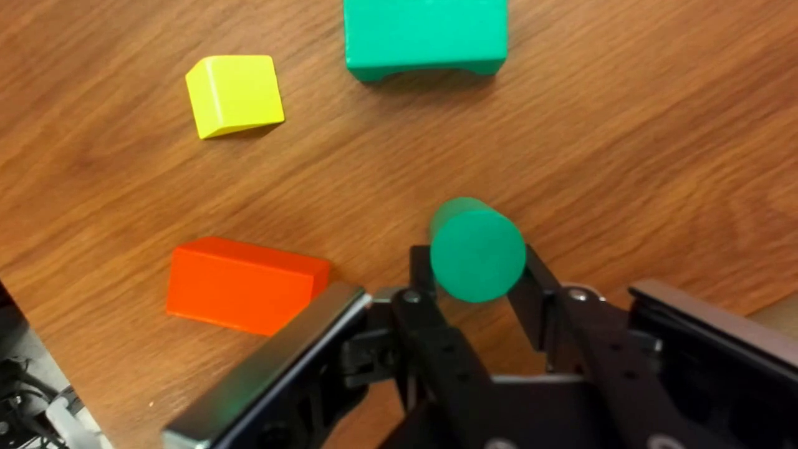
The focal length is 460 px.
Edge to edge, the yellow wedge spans 3.9 centimetres.
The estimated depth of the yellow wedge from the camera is 18.9 centimetres.
